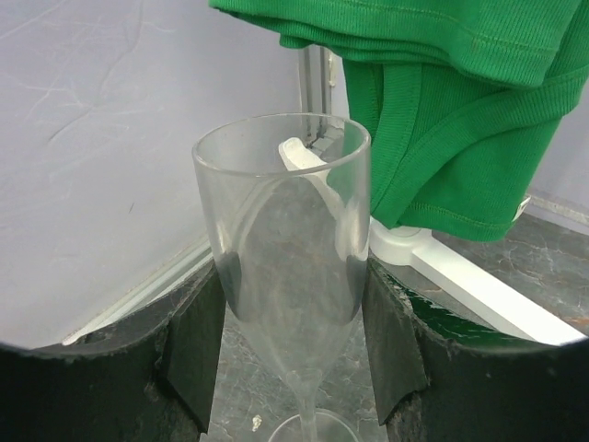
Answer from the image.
what is distance of the point at (561,320) to the camera
(in mm)
288 mm
I'd like to know how much farther the point at (195,193) is than the point at (571,180) from where the camera is. (in mm)
81 mm
How much is the distance from the point at (548,247) to the point at (164,204), in mm?
397 mm
Give me the range from the camera to the point at (104,116). (in mm)
312 mm
What's the length of the vector from the point at (195,193) to the point at (104,116), in mm?
137 mm
What's the spatial distance between the point at (561,320) and the point at (546,129), in mm?
178 mm
